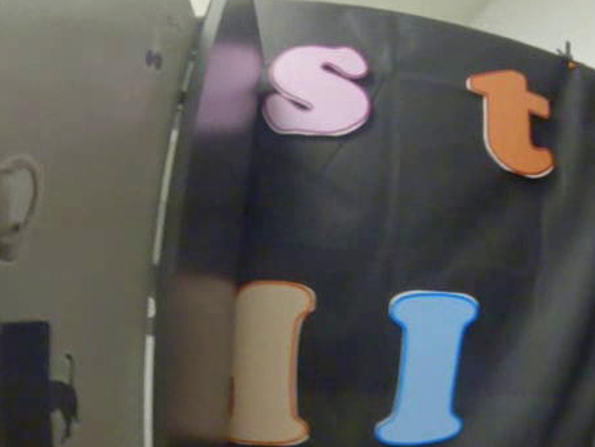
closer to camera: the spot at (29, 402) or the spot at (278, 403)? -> the spot at (29, 402)
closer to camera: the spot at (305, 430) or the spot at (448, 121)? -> the spot at (305, 430)
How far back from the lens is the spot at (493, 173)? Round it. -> 29 in
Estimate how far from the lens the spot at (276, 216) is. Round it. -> 28 in
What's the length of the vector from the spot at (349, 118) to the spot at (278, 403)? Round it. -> 22 in
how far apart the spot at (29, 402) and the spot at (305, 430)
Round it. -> 25 in
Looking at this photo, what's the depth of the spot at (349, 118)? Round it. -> 29 in
